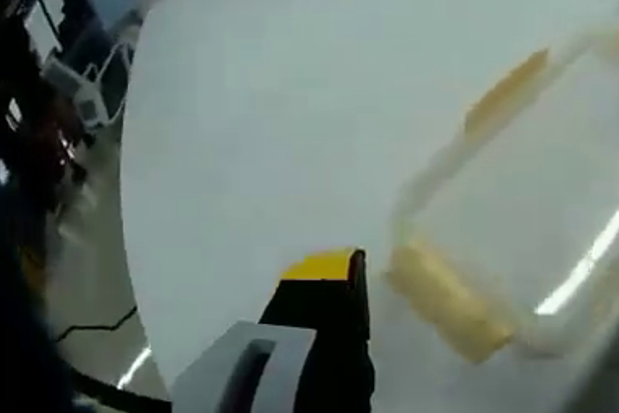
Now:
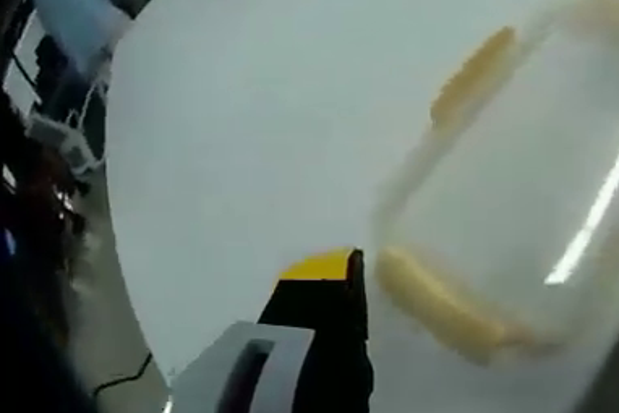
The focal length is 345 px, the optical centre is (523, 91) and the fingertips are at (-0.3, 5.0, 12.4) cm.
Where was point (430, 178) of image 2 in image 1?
[454, 183]
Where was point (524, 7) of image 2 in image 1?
[561, 30]
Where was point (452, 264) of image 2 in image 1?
[466, 265]
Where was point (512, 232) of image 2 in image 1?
[529, 240]
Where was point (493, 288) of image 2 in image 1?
[504, 289]
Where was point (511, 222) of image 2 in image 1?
[528, 231]
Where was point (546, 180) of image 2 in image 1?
[566, 196]
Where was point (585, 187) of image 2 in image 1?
[600, 207]
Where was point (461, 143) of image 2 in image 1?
[483, 154]
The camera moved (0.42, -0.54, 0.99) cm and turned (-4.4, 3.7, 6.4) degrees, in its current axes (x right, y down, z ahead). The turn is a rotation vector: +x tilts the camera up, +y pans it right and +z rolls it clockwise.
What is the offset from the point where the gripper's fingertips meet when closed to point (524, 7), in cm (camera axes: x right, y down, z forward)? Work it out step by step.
In image 1: (561, 30)
Lens distortion: small
Corrected for the turn = (561, 30) rotated by (4.4, -3.7, -6.4) degrees = (530, 0)
Shift in y = 0 - 7 = -7 px, too small to triangulate
Depth: about 22.4 cm
Right of the camera: about 0.1 cm
Down from the camera: about -5.6 cm
From the fingertips = (right, down, depth) - fingertips = (0.1, -5.6, 22.4) - (-0.3, 5.0, 12.4) = (0.4, -10.6, 10.0) cm
Is that point where the fingertips would close? no
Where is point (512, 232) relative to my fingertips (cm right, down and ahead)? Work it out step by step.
In image 1: (529, 240)
Lens distortion: small
Corrected for the turn = (529, 240) rotated by (4.4, -3.7, -6.4) degrees = (522, 209)
Shift in y = 209 - 232 = -23 px
Pixels from centre = 209 - 91 = 118 px
Depth = (focal length * move down - pixels from centre * move ahead) / shift = (345 * (-0.54) - 118 * 0.99) / (-23) = (-186.3 - 116.82) / (-23) = -303.12 / (-23) = 13.2 cm
Right of the camera: about -0.4 cm
Down from the camera: about 5.7 cm
From the fingertips = (right, down, depth) - fingertips = (-0.4, 5.7, 13.2) - (-0.3, 5.0, 12.4) = (-0.1, 0.7, 0.8) cm
Is that point where the fingertips would close? maybe
